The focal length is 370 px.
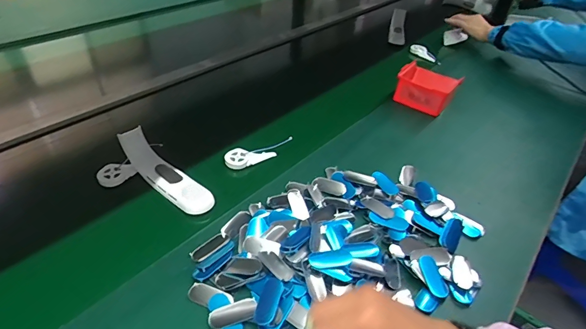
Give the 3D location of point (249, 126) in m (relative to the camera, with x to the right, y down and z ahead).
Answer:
(-0.257, -0.226, 2.198)

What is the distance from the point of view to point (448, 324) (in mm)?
330

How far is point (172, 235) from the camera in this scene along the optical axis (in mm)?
749

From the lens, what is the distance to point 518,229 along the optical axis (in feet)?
1.904

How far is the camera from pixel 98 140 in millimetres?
1846

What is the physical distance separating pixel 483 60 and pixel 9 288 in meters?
1.189

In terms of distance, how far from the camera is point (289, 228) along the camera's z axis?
0.547 m

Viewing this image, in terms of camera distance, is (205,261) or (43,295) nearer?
(205,261)

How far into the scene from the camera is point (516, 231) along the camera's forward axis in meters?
0.576

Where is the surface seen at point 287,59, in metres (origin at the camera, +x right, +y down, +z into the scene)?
(-0.029, -0.547, 1.938)

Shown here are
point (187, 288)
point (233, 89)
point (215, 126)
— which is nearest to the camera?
point (187, 288)

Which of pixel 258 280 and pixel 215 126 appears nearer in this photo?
pixel 258 280

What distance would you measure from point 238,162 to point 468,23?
85.2 centimetres

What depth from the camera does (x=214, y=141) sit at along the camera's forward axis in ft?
7.704

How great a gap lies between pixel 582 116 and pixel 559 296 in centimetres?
65.4

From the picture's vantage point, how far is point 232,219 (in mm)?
553

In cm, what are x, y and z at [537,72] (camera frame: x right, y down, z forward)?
(62.0, -23.5, 94.3)

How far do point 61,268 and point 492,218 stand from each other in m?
0.742

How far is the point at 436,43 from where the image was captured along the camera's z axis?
1177 mm

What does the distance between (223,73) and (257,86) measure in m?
0.194

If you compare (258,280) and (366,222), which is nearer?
(258,280)

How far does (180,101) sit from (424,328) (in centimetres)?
206.3

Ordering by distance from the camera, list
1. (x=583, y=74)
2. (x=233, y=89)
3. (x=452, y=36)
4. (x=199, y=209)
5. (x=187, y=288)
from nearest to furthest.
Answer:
(x=187, y=288), (x=199, y=209), (x=583, y=74), (x=452, y=36), (x=233, y=89)
